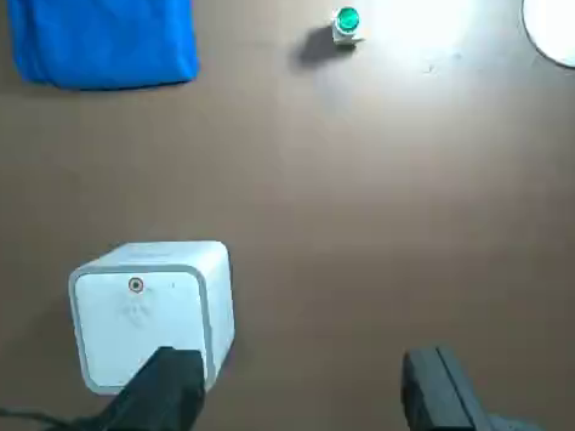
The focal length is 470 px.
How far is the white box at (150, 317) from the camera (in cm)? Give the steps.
Actual size ≈ 17.2 cm
Opposite edges: (74, 321), (232, 313)
Size in the image = sqrt((232 - 74)^2 + (321 - 313)^2) = 158 px
Depth = focal length * actual size / size in the image = 470 * 17.2 / 158 = 51.2 cm
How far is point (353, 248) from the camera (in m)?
0.60
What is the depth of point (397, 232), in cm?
59.4
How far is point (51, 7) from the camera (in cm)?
52.2
